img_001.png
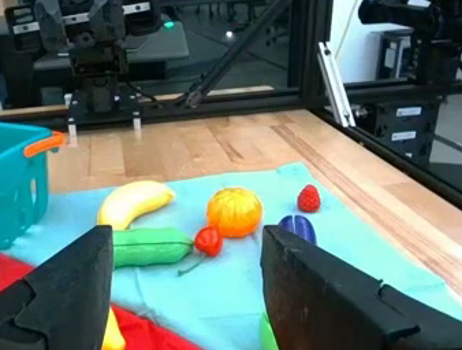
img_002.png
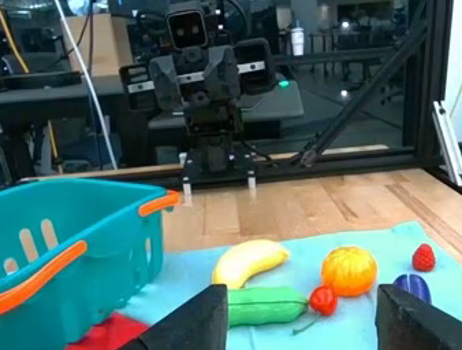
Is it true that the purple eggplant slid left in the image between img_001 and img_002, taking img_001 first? No
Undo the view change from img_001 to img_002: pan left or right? Right
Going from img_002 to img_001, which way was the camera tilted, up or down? Down
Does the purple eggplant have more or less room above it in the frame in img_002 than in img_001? More
